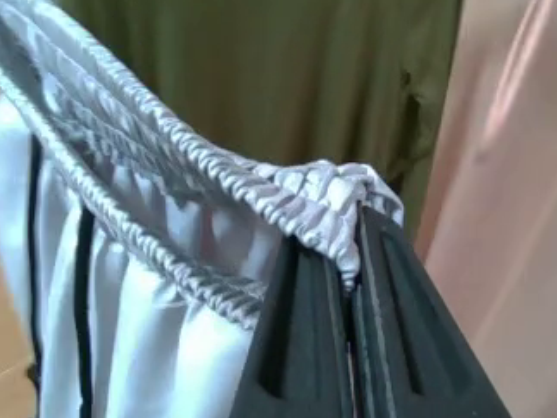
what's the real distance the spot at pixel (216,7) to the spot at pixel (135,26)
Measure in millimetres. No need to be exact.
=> Straight line: 70 mm.
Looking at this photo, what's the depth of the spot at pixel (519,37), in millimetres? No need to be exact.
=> Estimated at 574 mm.
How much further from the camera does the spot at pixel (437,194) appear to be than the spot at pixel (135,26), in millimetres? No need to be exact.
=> 217 mm more distance.
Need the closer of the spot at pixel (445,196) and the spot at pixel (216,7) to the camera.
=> The spot at pixel (216,7), I think.
